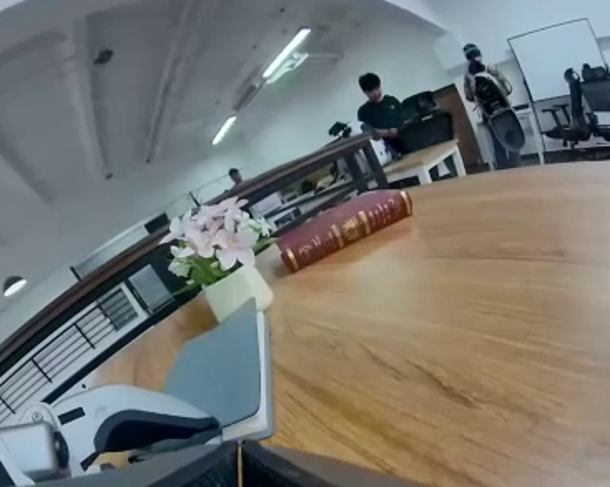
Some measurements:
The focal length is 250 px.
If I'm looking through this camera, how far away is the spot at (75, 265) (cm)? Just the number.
384.8
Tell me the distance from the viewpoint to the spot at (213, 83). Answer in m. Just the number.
4.116
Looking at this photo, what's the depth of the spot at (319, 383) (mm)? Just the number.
187
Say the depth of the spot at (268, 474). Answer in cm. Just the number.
6.1
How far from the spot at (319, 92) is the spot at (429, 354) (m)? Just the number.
5.349
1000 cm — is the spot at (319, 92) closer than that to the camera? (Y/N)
Y
